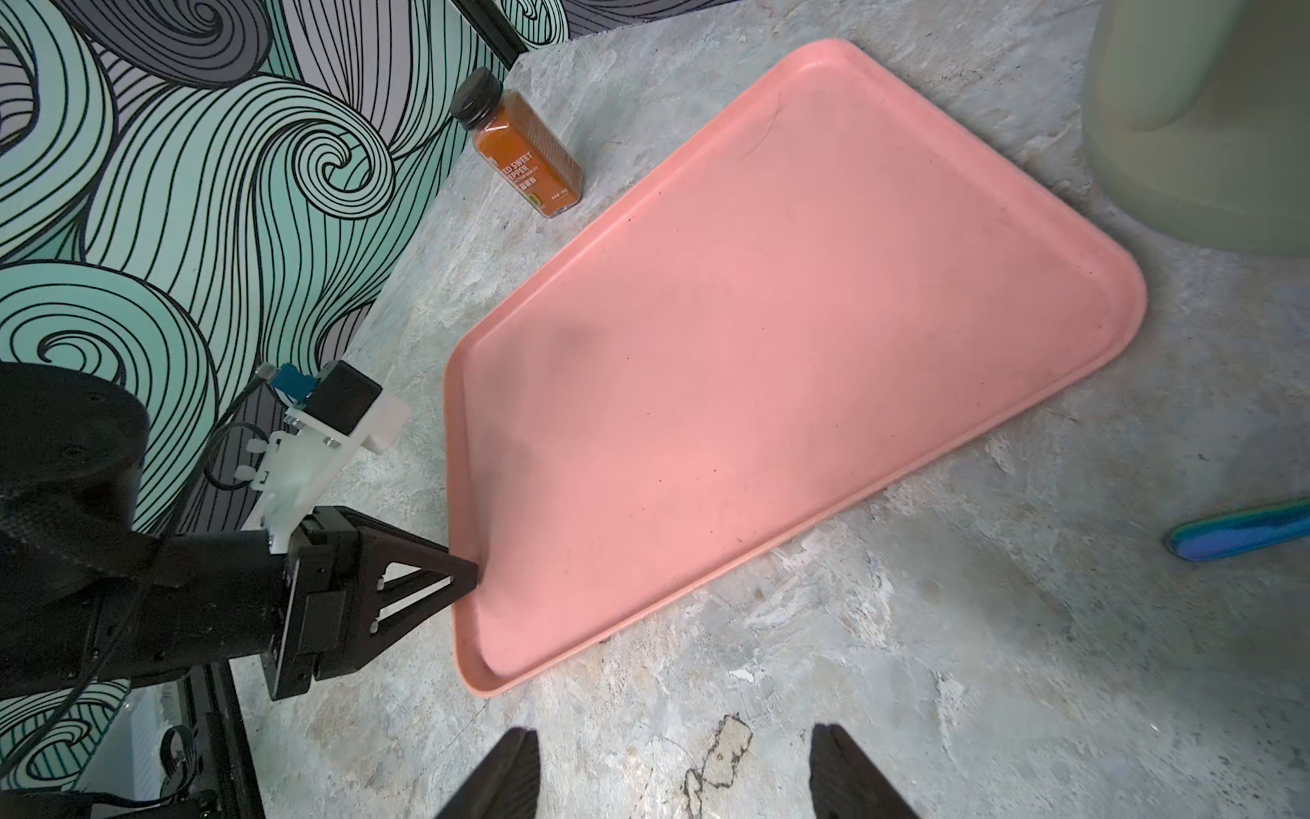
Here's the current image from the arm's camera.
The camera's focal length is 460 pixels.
Prompt: Set the gripper width for the spice bottle near x=529, y=153: how wide is it, in millimeters?
Response: 53 millimeters

Prompt: For this image, determine the depth of the spice bottle near x=529, y=153. I need it in millimeters.
Response: 369 millimeters

